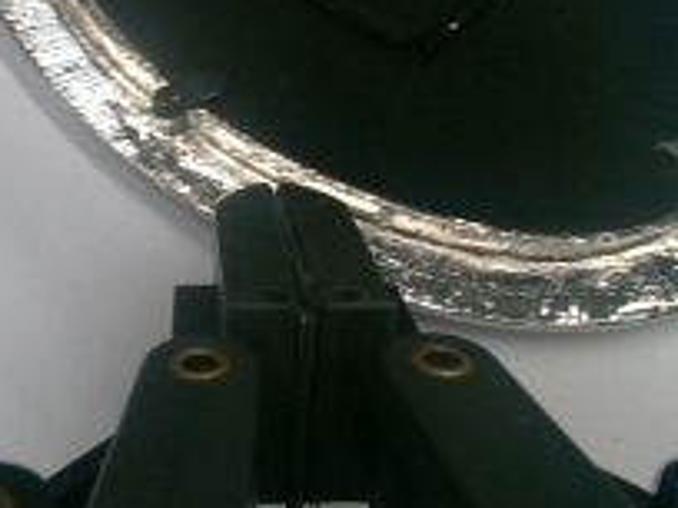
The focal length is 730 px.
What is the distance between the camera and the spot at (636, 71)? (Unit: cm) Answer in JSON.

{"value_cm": 14.9}

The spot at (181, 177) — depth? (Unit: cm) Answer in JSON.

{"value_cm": 11.3}

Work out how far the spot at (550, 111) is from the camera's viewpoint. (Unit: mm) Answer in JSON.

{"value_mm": 138}

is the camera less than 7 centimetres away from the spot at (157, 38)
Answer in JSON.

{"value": false}

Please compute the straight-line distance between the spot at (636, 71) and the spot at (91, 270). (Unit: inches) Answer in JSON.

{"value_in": 4.3}

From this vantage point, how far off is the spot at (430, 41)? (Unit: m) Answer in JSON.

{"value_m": 0.131}

